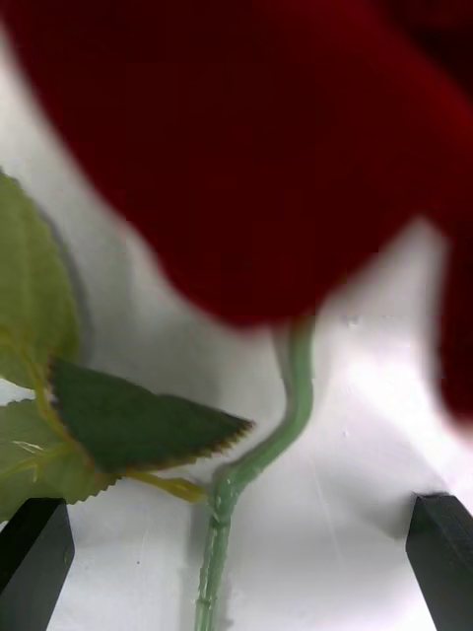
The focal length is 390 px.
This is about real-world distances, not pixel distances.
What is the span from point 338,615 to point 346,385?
73 mm

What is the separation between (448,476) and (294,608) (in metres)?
0.058

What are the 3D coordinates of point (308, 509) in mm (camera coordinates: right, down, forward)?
(19, 48, 96)

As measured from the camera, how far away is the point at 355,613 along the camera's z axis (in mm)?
108

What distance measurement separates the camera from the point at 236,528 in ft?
0.322

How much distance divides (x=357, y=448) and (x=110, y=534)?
0.066 m

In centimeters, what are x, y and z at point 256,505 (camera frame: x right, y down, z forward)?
(0.6, 4.7, 9.6)

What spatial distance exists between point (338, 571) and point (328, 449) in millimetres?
40

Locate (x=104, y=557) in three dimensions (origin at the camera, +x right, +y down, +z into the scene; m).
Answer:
(-0.034, 0.064, 0.102)

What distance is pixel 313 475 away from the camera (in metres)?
0.093

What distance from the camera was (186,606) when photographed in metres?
0.108

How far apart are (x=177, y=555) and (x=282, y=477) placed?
3.7 centimetres

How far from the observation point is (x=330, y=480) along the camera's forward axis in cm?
9.3

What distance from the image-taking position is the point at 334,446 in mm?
90

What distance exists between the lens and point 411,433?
89 millimetres

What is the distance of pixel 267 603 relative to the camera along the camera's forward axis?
108 mm

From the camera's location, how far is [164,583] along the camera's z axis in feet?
0.345

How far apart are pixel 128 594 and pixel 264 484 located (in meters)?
0.054
